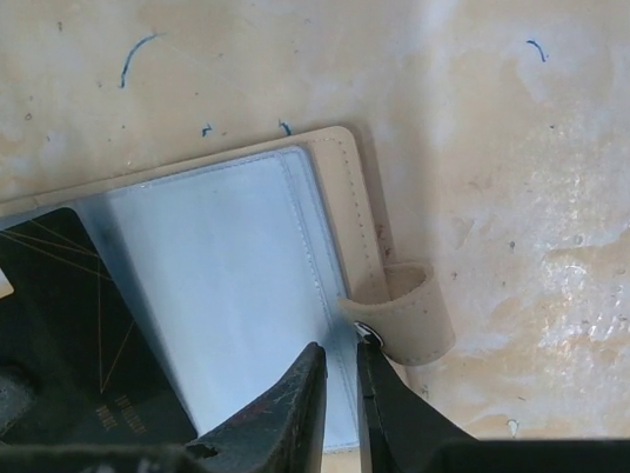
Operator: How far must I push the gripper forward so the fingertips line up with the beige cover at pixel [395, 305], in cm?
Robot: about 0.6 centimetres
Operator: If the gripper were to line up with the beige cover at pixel [395, 305], would it shift left or right?
Robot: right
Operator: Sideways move to line up with the black VIP credit card at pixel [12, 301], please. Report lengths in cm.
Robot: 9.0 centimetres left
